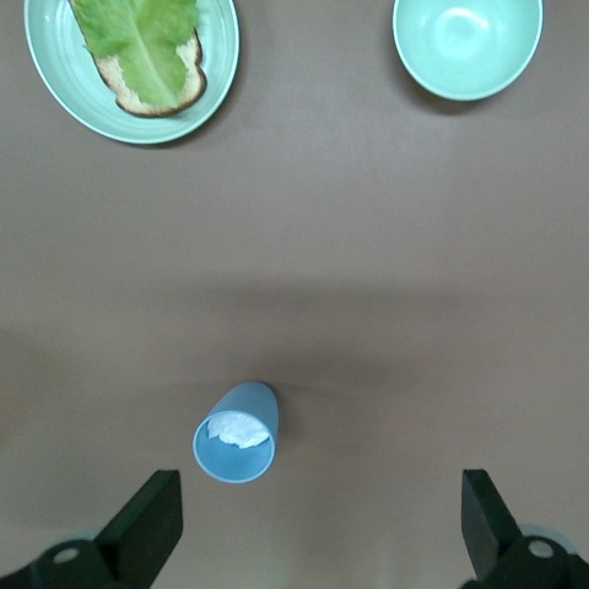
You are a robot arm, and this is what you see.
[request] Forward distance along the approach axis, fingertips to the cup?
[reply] 31.9 centimeters
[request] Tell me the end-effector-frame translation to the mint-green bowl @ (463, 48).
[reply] 11.8 centimeters to the right, then 28.2 centimeters up, then 32.8 centimeters forward
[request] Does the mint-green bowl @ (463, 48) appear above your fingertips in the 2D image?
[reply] Yes
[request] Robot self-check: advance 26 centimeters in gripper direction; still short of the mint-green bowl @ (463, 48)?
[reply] Yes
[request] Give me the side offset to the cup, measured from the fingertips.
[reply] 11.8 centimeters to the left
